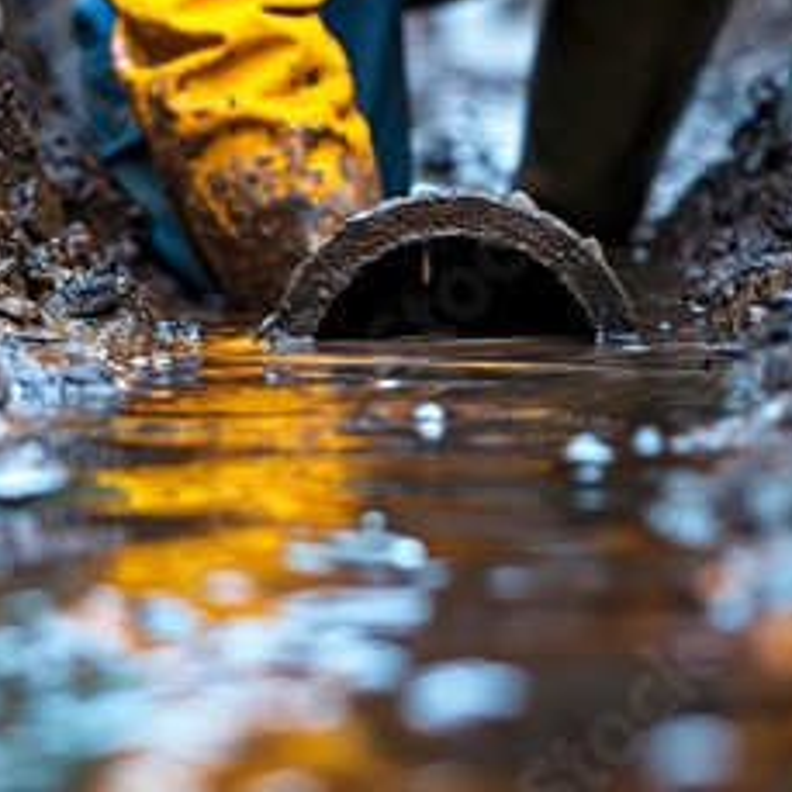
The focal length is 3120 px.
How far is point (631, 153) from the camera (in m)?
2.638
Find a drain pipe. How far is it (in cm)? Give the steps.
Location: (451, 274)
Opposite edges: (288, 281), (610, 271)
Apparent size = sqrt((610 - 288)**2 + (281 - 271)**2) = 322 px
Actual size ~ 19.3 cm
Depth = focal length * actual size / apparent size = 3120 * 19.3 / 322 = 187.0 cm
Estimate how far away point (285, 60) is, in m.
2.125
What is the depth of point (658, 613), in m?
1.275
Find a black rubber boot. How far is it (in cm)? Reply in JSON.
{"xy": [617, 67], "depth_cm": 260.4}
